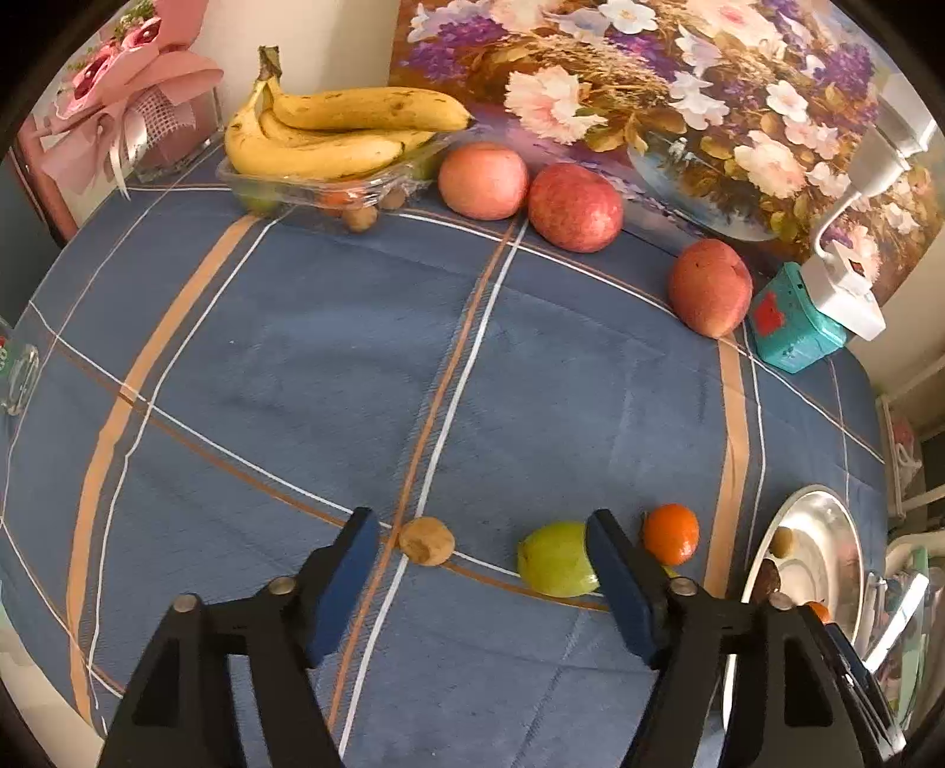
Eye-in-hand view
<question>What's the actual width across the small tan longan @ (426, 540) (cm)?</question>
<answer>roughly 2.8 cm</answer>
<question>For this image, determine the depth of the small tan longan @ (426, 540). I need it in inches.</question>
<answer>roughly 6.3 in</answer>
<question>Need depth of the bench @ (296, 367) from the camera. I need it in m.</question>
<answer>roughly 0.198 m</answer>
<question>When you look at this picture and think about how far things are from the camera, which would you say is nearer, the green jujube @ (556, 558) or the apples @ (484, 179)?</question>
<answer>the green jujube</answer>
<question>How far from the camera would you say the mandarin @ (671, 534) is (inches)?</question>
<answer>roughly 6.7 in</answer>
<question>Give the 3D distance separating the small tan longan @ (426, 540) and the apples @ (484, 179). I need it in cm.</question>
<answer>roughly 24.2 cm</answer>
